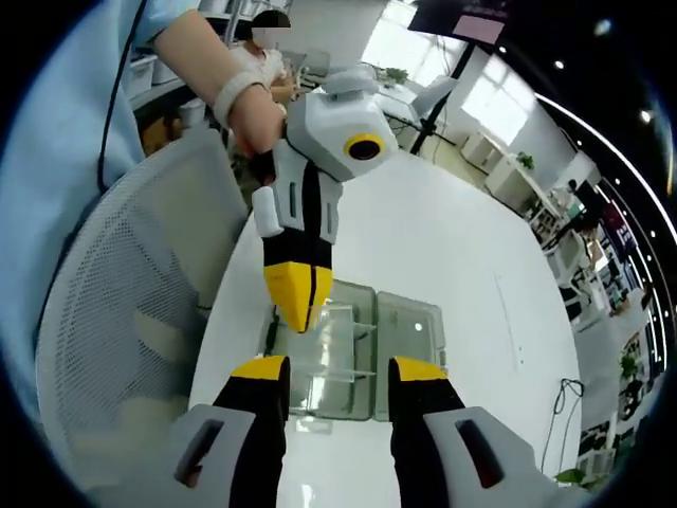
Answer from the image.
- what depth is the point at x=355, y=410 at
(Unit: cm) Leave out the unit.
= 19.9
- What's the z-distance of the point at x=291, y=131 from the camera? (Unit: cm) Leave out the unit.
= 13.3
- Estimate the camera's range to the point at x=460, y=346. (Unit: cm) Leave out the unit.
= 31.9
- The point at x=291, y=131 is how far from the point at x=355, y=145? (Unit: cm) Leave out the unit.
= 4.6
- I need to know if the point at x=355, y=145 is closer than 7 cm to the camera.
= No
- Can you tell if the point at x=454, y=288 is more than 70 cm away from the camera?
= No
